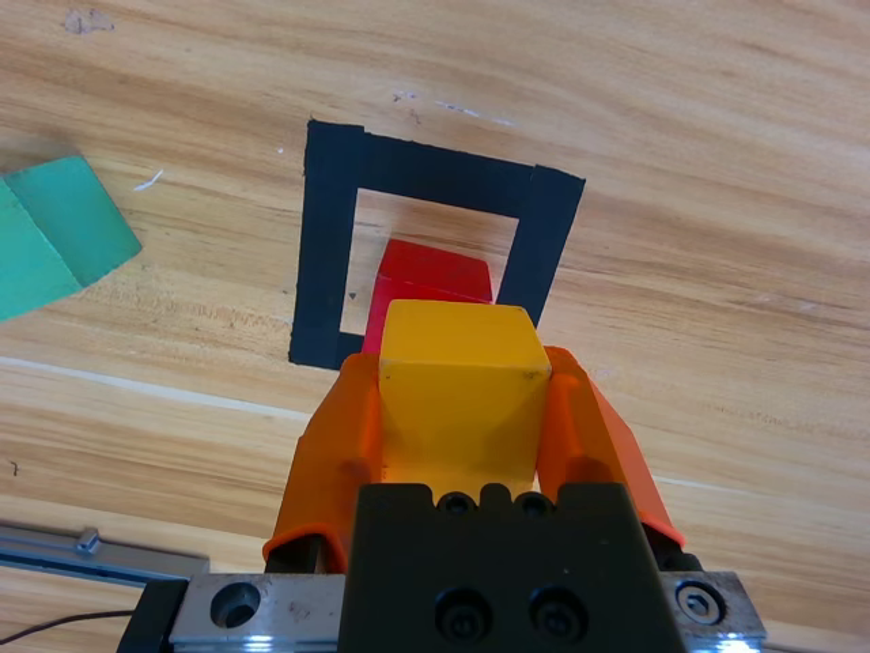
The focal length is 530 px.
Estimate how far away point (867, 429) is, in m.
0.244
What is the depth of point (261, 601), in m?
0.076
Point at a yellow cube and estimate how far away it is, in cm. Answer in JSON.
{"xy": [464, 366], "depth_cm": 12.4}
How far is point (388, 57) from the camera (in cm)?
17.8
